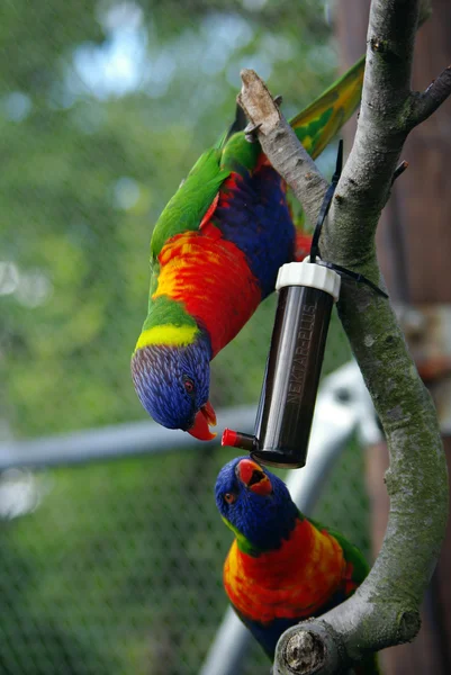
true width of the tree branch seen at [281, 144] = 0.8in
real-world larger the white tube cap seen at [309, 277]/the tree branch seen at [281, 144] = the tree branch
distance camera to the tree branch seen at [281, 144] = 25.9in
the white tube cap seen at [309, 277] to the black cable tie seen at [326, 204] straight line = 1.8in
